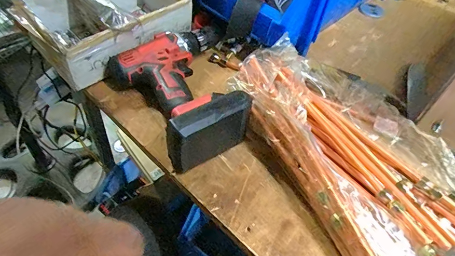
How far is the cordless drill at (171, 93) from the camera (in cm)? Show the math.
Edges: (156, 36), (217, 156)
Real size ≈ 18.5 cm
Apparent size = √((217 − 156)² + (156 − 36)²) = 135 px
Focal length ≈ 320 px
Depth = focal length × real size ÷ apparent size = 320 × 18.5 ÷ 135 = 43.9 cm
